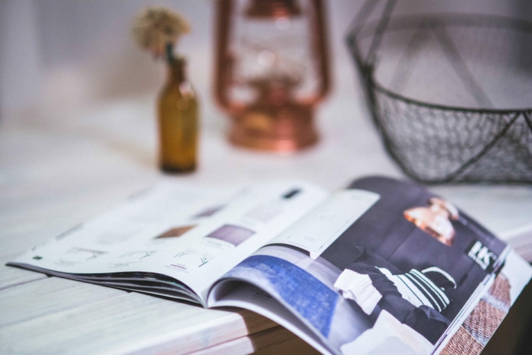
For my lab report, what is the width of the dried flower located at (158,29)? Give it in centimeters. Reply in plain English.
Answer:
For the dried flower located at (158,29), the width is 5.9 cm.
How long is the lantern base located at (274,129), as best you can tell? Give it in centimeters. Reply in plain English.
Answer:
The physical length of the lantern base located at (274,129) comes to roughly 10.3 cm.
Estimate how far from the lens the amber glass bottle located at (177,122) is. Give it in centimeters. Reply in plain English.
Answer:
Measured from the camera, the amber glass bottle located at (177,122) is 76.3 cm away.
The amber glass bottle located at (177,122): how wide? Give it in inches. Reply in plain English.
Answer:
The amber glass bottle located at (177,122) is approximately 1.6 in in width.
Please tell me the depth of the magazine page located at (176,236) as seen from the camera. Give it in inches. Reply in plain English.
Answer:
The magazine page located at (176,236) is at a depth of 24.2 in.
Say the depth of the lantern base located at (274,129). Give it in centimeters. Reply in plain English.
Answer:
The lantern base located at (274,129) has a depth from the camera of 85.1 cm.
